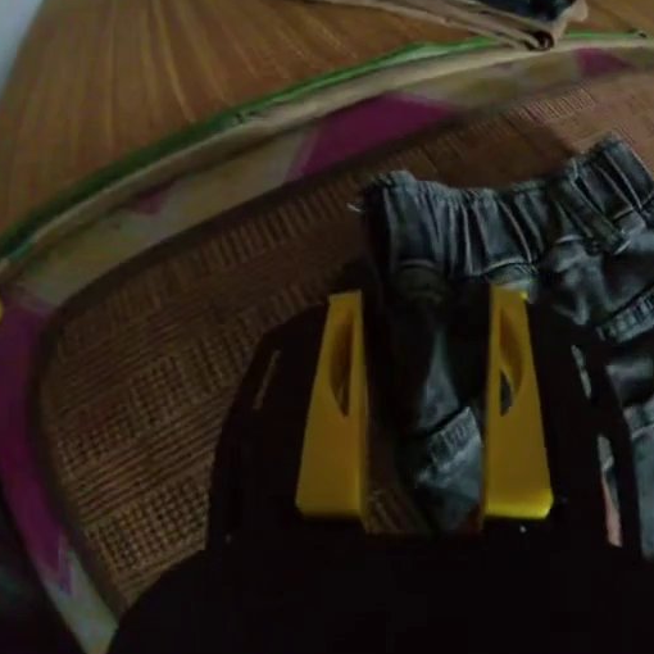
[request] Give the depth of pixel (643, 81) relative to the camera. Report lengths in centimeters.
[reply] about 29cm
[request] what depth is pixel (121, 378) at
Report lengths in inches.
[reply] about 9in
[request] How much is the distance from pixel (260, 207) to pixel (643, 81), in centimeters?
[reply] about 52cm
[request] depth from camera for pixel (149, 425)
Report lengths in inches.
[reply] about 8in
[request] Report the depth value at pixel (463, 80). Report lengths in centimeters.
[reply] about 28cm
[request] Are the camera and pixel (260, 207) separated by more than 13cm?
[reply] yes
